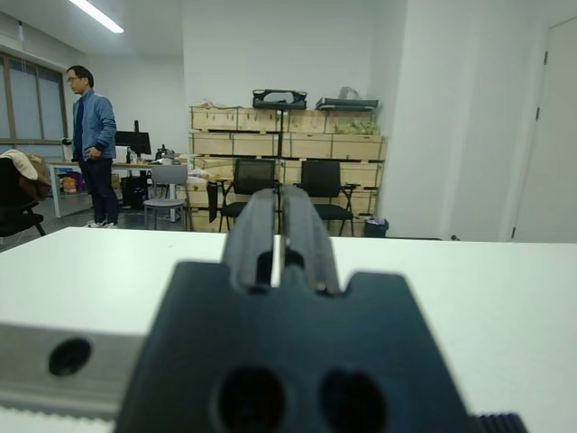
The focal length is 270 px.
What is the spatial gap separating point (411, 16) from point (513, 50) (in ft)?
3.014

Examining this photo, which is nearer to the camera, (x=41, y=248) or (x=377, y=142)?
(x=41, y=248)

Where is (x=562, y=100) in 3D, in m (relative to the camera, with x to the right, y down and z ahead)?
(2.239, -0.908, 1.957)

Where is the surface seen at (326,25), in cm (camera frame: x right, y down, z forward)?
(57.9, -205.9, 284.1)

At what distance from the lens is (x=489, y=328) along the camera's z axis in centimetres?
31.9

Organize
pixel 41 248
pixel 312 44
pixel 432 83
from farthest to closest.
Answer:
pixel 312 44 → pixel 432 83 → pixel 41 248

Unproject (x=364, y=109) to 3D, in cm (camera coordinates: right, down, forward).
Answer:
(95.8, -112.8, 277.2)

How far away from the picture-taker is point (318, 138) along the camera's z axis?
262.9cm

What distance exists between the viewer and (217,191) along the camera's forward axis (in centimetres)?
251.5

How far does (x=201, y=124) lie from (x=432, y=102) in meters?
2.221

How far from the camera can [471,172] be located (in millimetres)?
2421

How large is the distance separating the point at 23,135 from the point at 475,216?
5.768 meters

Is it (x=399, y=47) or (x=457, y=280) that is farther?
(x=399, y=47)

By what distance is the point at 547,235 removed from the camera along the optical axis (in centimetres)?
203.7

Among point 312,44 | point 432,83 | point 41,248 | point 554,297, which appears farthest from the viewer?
point 312,44

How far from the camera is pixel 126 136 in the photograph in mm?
3250

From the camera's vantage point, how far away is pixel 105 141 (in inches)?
89.29

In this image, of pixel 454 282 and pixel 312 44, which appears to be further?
pixel 312 44

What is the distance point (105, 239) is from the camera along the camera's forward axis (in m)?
0.608

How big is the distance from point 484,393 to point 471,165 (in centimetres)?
279.5

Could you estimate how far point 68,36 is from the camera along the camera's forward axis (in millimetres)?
3711

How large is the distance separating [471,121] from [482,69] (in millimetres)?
433

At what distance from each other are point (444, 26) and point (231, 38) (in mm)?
2069
